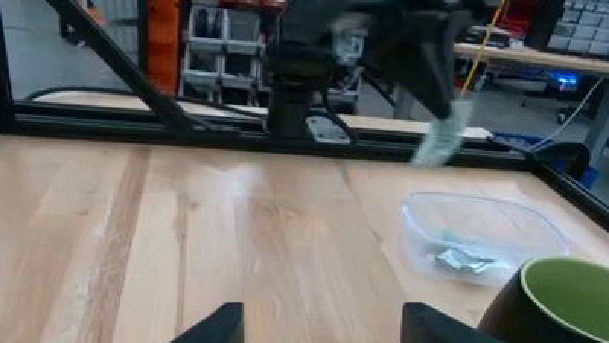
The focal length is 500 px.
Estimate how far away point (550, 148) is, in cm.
70.5
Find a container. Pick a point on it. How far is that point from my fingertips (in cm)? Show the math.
Where the fingertips would meet: pixel (320, 321), depth ≈ 10.9 cm
Container: pixel (475, 235), depth ≈ 52.4 cm
Ahead = object depth - fingertip depth = 52.4 - 10.9 = 41.5 cm
Right of the fingertips ≈ 20.6 cm
Down from the fingertips ≈ -2.0 cm
Total distance = √(ahead² + right² + down²) = √(41.5² + 20.6² + (-2.0)²) = 46.4 cm
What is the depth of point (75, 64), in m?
3.08
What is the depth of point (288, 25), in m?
0.57
